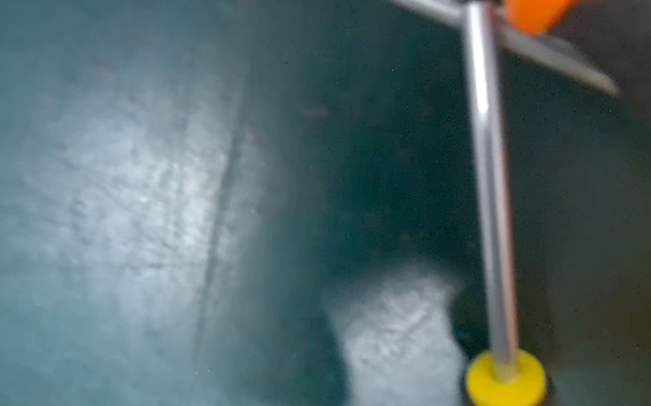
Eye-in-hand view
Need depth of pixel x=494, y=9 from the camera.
7.1 centimetres
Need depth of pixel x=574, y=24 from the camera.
5.5 centimetres
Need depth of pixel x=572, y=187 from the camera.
8.6 centimetres
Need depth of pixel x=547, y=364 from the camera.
10.0 centimetres
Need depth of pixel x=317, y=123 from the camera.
8.5 centimetres
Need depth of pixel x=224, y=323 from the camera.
10.1 centimetres
